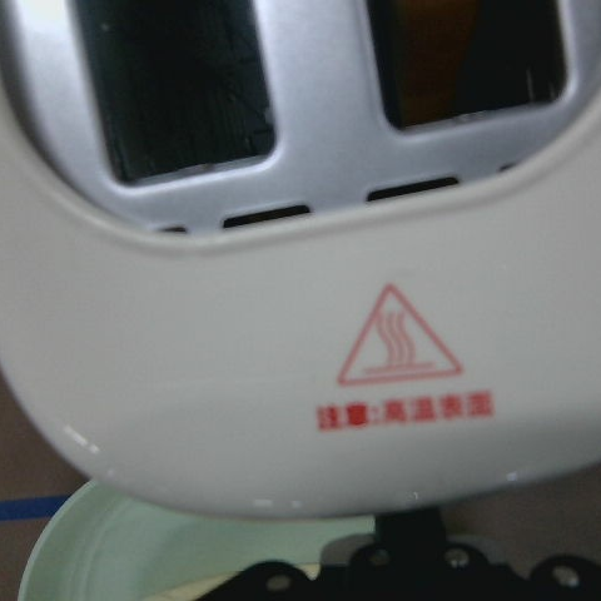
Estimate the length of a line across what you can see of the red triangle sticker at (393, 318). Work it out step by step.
True size: about 1.4 cm
Edges: (390, 284), (400, 381)
Size in the image = sqrt((400 - 390)^2 + (381 - 284)^2) = 98 px
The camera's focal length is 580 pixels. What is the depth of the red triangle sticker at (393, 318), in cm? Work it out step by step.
Distance from the camera = focal length * true size / size in the image = 580 * 1.4 / 98 = 8.3 cm
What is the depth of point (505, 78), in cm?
9.1
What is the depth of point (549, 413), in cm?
8.5
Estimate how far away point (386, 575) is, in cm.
10.8
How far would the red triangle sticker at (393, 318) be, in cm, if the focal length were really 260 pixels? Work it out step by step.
Distance from the camera = focal length * true size / size in the image = 260 * 1.4 / 98 = 3.7 cm
